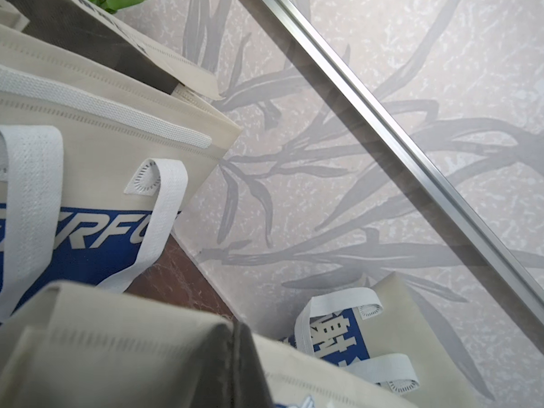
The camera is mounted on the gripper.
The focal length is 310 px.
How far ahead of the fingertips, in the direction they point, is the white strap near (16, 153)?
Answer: Approx. 7.0 centimetres.
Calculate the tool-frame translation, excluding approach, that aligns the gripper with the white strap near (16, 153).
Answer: Move the gripper 10.3 centimetres to the left and 2.5 centimetres up.
